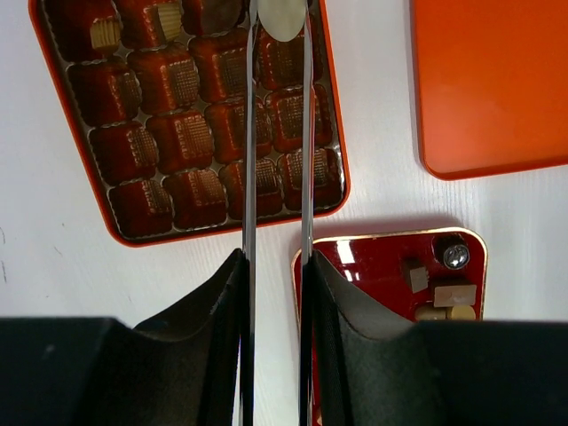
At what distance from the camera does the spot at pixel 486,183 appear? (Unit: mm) approx. 292 millimetres
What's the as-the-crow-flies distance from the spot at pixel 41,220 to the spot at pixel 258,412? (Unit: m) approx. 0.298 metres
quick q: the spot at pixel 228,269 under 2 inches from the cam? no
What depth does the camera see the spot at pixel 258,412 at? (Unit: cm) approx. 38.4 centimetres
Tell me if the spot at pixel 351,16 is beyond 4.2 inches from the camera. yes
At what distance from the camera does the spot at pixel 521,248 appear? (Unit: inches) approx. 12.1 inches
